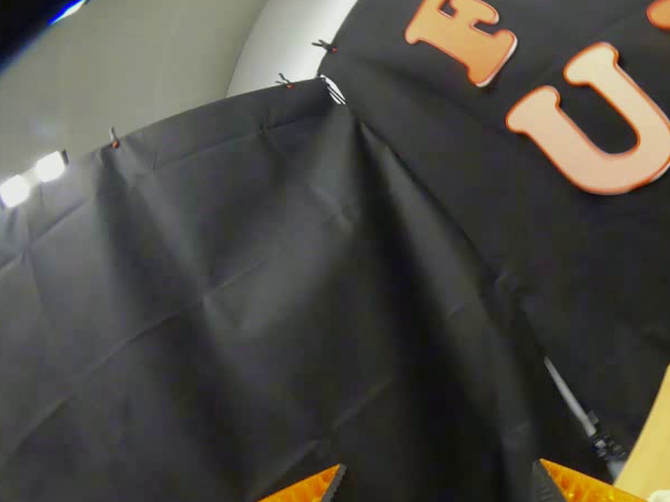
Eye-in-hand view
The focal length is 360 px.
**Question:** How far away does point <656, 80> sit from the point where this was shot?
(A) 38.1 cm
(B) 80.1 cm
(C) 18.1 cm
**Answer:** A

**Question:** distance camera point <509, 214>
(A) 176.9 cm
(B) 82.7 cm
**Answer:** B

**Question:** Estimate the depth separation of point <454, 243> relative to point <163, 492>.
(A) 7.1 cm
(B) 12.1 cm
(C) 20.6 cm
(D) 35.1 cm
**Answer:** D

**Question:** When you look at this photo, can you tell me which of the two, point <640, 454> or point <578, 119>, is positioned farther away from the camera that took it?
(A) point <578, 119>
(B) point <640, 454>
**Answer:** A

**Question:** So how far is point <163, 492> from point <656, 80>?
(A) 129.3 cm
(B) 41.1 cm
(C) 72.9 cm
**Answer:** A

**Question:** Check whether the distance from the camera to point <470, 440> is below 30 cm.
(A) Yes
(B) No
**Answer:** B

